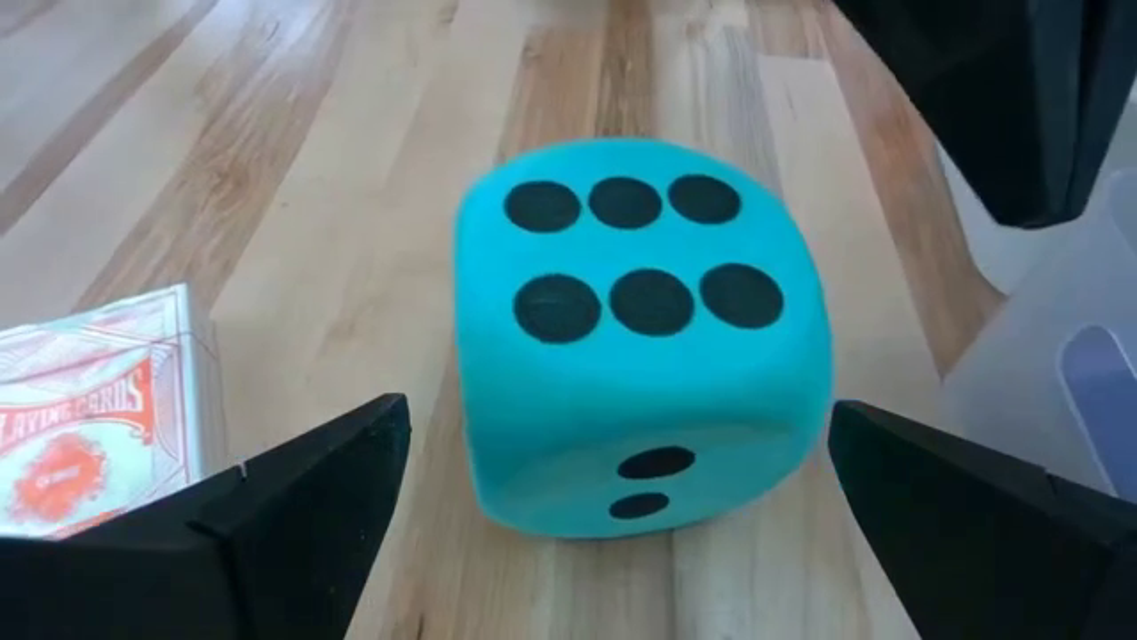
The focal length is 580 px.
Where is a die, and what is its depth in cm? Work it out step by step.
Position in the image: (645, 340)
Edges: (457, 353), (826, 315)
Size in the image = √((826 - 457)² + (353 - 315)²) = 371 px
True size ≈ 7.5 cm
Distance from the camera = focal length × true size / size in the image = 580 × 7.5 / 371 = 11.7 cm
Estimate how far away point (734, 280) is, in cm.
11.7
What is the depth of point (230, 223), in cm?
23.0
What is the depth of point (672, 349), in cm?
10.8
